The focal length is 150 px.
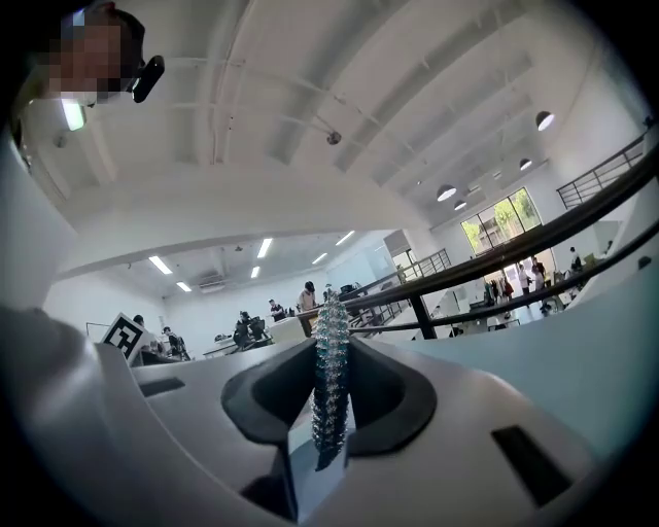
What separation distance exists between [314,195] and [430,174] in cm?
414.2

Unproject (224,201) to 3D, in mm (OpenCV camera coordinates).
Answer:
(-1455, -835, 1799)

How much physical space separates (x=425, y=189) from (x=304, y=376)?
638.5cm

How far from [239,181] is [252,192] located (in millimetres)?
294

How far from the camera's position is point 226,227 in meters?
1.71

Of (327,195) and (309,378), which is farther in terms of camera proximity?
(327,195)

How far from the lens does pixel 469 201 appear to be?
177.34 inches

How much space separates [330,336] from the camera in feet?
0.30

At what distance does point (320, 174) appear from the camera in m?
3.13

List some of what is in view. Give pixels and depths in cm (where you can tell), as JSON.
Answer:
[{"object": "marker cube", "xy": [123, 336]}, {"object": "scrubber", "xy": [331, 401], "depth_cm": 7.4}, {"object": "table", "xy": [577, 350]}]

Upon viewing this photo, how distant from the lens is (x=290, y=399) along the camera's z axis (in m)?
0.07

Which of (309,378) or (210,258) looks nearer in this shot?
(309,378)

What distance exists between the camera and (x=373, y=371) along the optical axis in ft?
0.23

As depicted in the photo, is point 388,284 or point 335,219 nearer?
point 335,219

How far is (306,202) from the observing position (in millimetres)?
2628

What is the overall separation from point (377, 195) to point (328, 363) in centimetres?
473.5

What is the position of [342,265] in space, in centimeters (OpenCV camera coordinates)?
(42.7, 10.8, 622.4)

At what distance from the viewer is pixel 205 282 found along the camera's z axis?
4.79 metres
